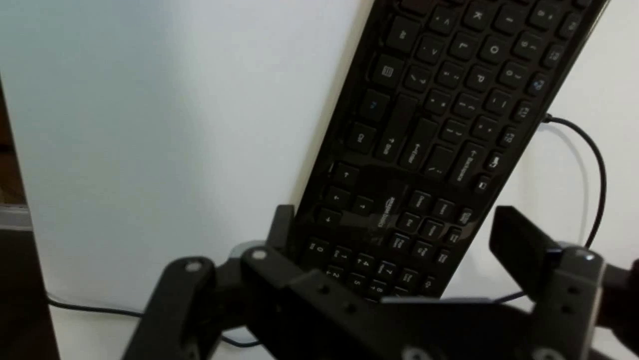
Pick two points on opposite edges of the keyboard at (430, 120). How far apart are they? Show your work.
Real size ≈ 13.7 cm
Endpoints: (347, 74), (513, 167)
Apparent size = sqrt((513 - 347)^2 + (167 - 74)^2) = 190 px
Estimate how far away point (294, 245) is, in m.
0.29
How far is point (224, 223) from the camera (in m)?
0.30
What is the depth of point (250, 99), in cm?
26.0
